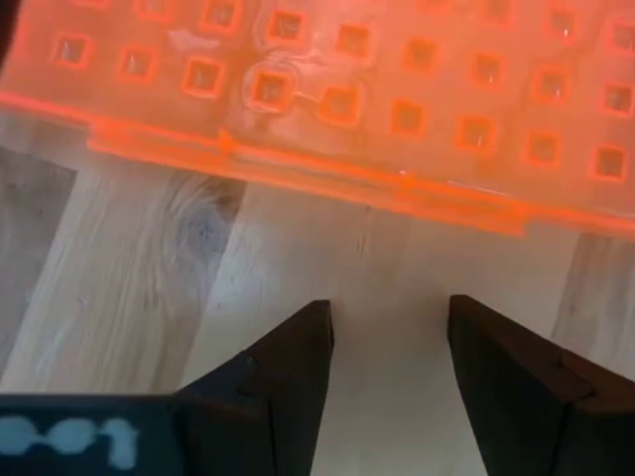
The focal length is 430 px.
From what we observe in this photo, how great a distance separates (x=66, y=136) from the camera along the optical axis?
109 mm

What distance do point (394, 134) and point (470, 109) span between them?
2.0 cm

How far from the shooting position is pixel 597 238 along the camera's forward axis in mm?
99

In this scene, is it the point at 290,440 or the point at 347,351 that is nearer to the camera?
the point at 290,440

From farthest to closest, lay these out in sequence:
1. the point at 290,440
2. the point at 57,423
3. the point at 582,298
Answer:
1. the point at 582,298
2. the point at 290,440
3. the point at 57,423

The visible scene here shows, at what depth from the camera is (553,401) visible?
58mm

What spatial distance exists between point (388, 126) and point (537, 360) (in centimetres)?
6.3

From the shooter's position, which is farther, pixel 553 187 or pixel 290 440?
pixel 553 187

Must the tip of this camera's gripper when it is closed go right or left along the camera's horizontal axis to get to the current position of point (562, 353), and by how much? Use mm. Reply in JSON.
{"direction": "right", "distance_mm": 23}

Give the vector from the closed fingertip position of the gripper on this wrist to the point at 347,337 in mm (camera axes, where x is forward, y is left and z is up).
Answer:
(-6, 12, -4)

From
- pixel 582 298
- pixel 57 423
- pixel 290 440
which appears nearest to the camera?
pixel 57 423

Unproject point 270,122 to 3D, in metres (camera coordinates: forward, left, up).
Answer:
(0.104, 0.011, 0.028)

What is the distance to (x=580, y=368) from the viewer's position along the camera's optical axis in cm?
6.4

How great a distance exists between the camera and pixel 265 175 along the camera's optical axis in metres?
0.10

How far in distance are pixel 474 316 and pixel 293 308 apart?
41 mm

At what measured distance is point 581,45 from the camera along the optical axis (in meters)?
0.10

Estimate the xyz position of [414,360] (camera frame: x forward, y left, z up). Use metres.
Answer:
(0.100, -0.023, -0.029)

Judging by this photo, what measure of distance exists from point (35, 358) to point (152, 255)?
0.128 ft

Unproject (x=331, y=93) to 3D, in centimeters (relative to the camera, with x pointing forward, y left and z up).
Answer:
(10.5, -0.4, 3.5)

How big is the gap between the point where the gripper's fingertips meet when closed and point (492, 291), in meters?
0.03

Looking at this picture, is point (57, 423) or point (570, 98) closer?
point (57, 423)

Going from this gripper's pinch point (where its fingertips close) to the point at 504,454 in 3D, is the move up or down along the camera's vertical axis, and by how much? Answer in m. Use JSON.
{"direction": "down", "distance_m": 0.018}

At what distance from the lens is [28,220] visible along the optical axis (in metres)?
0.11

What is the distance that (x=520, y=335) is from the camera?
7.8 cm

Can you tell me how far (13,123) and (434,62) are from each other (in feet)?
0.34

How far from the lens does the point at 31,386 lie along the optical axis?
108 millimetres

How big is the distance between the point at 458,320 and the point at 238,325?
51mm
